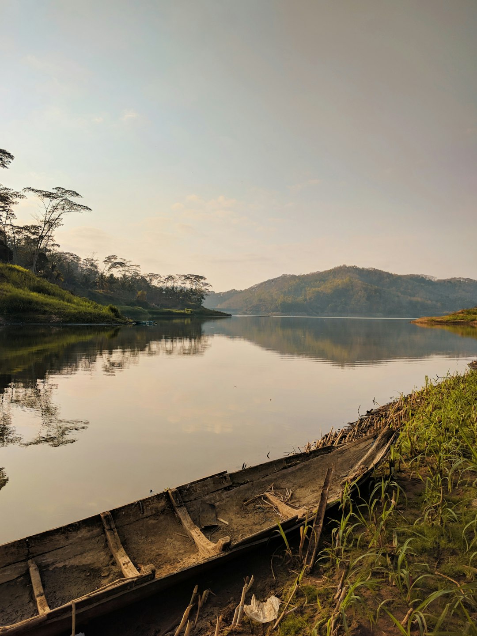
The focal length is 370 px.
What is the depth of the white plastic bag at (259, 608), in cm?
367.2
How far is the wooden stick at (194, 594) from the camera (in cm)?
385.4
